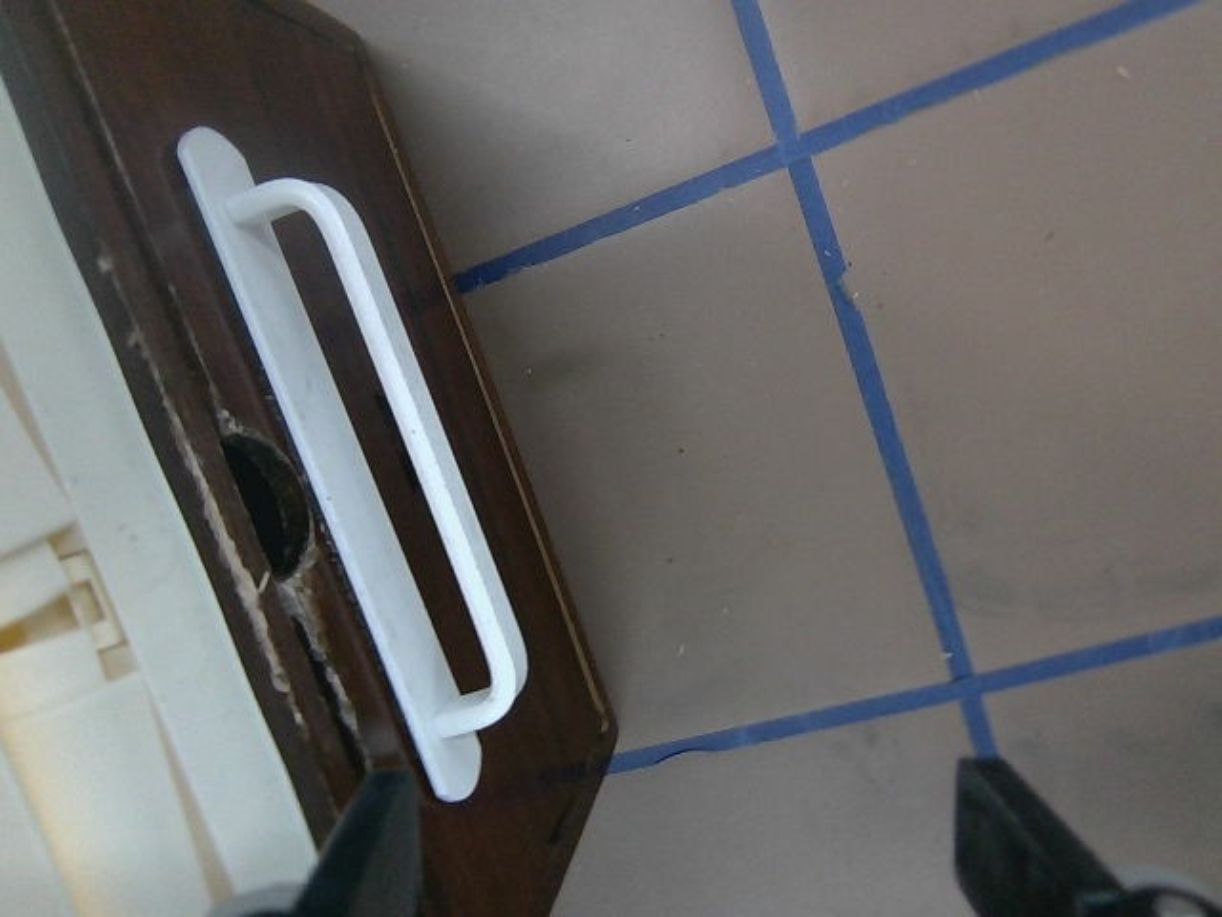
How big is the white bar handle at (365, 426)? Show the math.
True size ≈ 16.4 cm
Edge pixels: (267, 182), (486, 726)
Size in pixels = √((486 - 267)² + (726 - 182)²) = 586 px
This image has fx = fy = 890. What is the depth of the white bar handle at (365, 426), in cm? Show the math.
Distance from the camera = focal length · true size / size in pixels = 890 · 16.4 / 586 = 24.9 cm
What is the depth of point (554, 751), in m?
0.358
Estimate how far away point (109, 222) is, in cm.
20.7
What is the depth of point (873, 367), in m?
0.373
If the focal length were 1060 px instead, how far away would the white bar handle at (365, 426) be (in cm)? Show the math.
Distance from the camera = focal length · true size / size in pixels = 1060 · 16.4 / 586 = 29.7 cm
